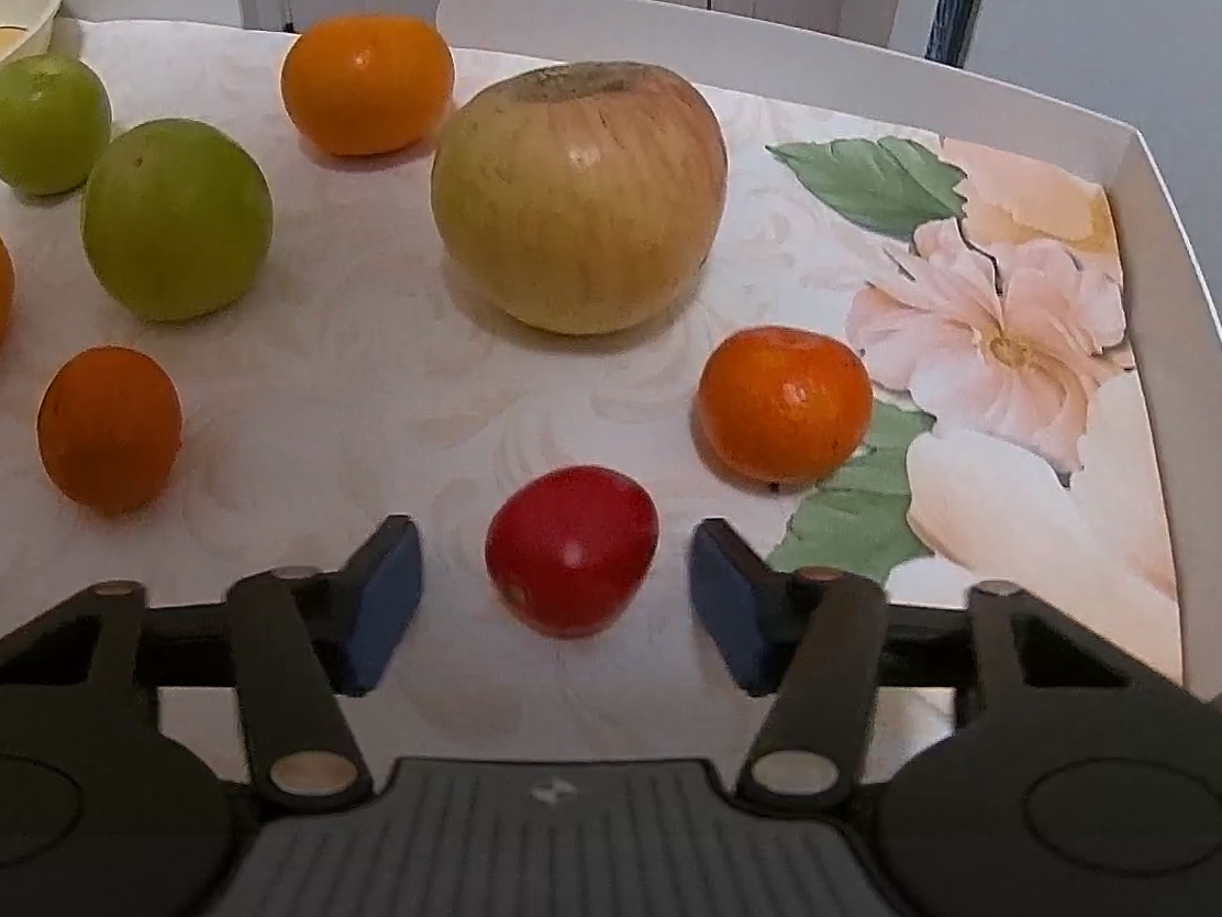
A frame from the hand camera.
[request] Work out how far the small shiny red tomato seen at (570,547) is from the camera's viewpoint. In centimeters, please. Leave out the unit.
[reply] 14.2
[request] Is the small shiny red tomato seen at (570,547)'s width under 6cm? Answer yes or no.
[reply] yes
